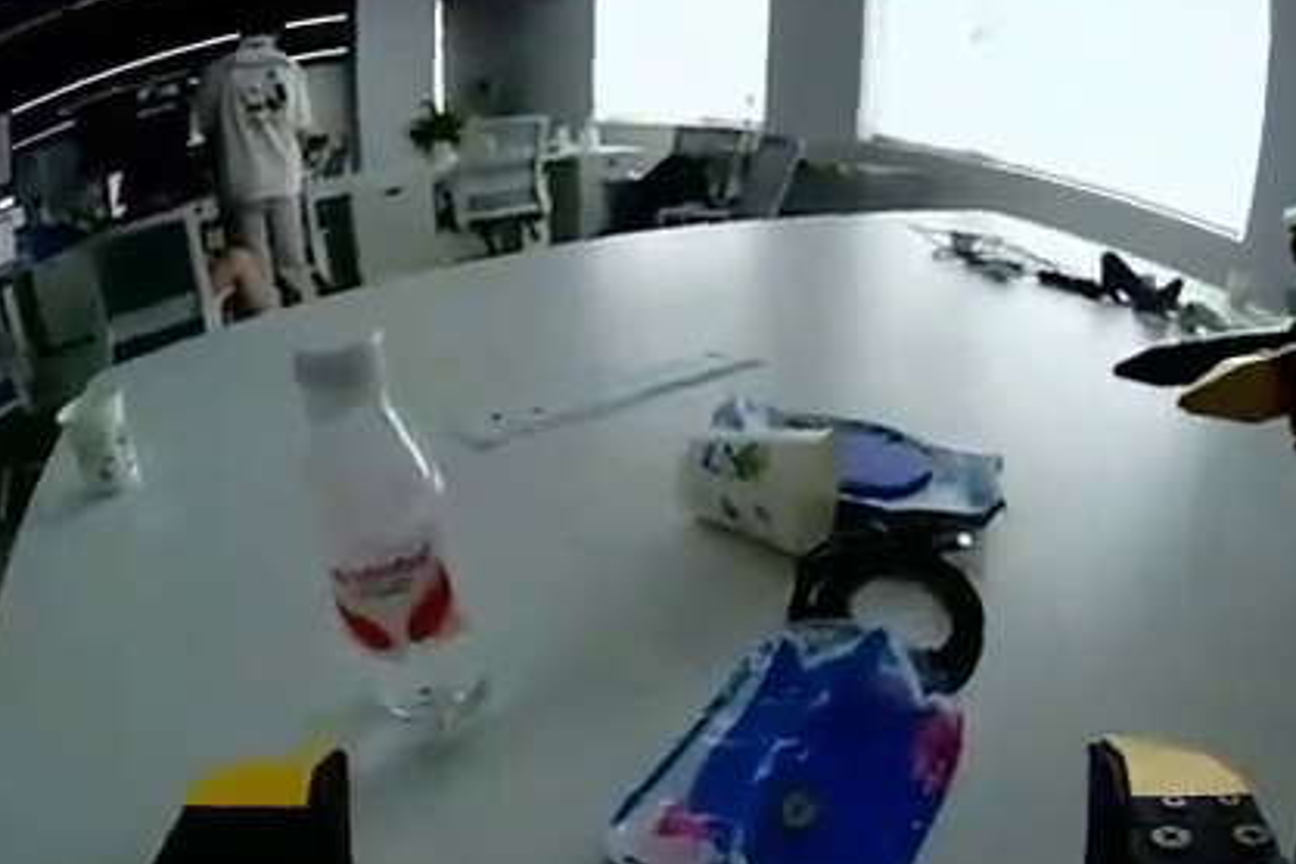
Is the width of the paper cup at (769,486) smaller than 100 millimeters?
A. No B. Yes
B
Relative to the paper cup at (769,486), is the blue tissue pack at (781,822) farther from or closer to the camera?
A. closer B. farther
A
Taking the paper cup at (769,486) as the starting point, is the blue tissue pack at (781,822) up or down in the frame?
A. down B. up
A
